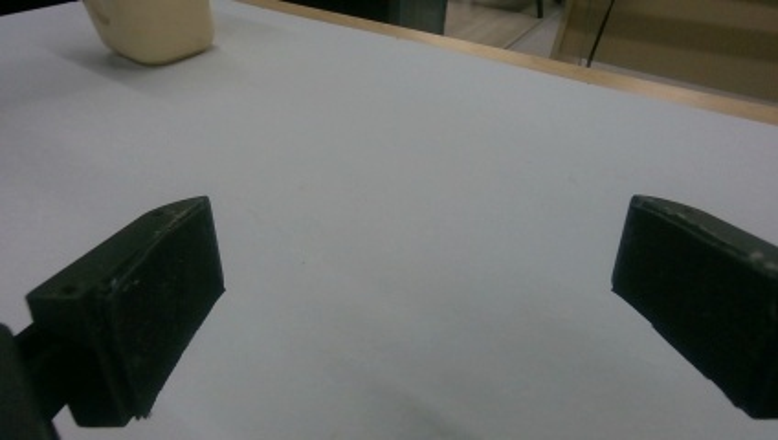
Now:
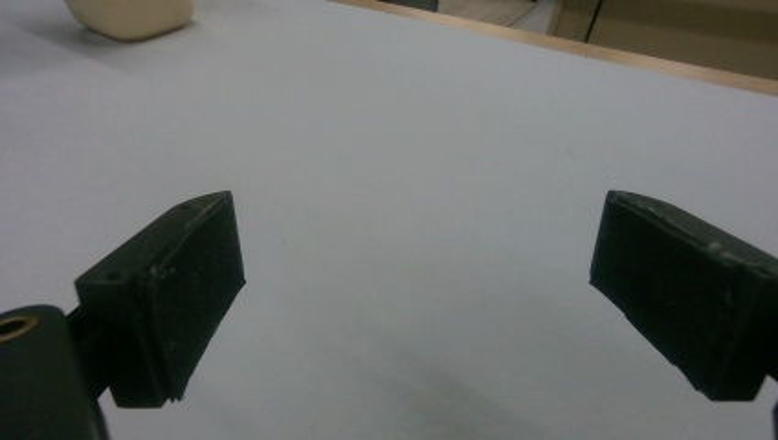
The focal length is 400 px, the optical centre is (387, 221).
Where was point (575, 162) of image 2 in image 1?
[578, 185]
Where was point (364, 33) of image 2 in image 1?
[375, 58]
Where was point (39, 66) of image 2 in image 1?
[70, 89]
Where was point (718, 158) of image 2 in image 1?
[715, 183]
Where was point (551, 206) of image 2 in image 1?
[555, 228]
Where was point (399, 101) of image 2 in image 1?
[409, 125]
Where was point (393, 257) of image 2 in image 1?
[406, 276]
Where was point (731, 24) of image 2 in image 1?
[732, 45]
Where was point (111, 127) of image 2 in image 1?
[138, 148]
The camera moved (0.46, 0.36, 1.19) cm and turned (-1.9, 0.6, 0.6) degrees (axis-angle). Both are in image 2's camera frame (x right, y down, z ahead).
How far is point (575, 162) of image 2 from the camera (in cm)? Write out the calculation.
Same point in image 1: (578, 185)
Lens distortion: small
Without the rotation = (578, 185) rotated by (1.9, -0.6, -0.6) degrees = (573, 170)
Disparity in y = 170 − 162 = 8 px, too small to triangulate
Depth by eye ≈ 22.8 cm
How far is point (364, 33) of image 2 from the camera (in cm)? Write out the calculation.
Same point in image 1: (375, 58)
Lens distortion: small
Without the rotation = (375, 58) rotated by (1.9, -0.6, -0.6) degrees = (369, 42)
Disparity in y = 42 − 33 = 9 px, too small to triangulate
Depth by eye ≈ 37.2 cm
